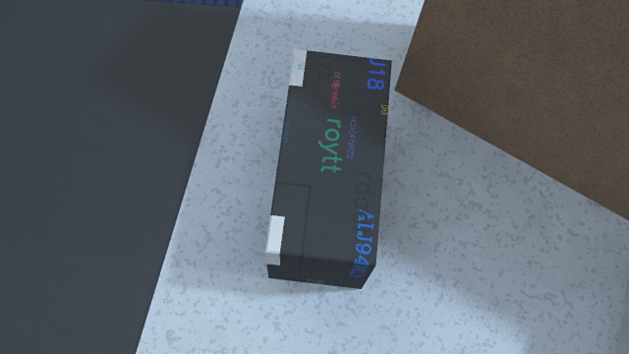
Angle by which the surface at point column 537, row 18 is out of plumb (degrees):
0°
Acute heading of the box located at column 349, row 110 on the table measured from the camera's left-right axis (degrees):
84°
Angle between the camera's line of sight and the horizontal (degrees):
69°
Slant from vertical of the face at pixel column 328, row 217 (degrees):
90°
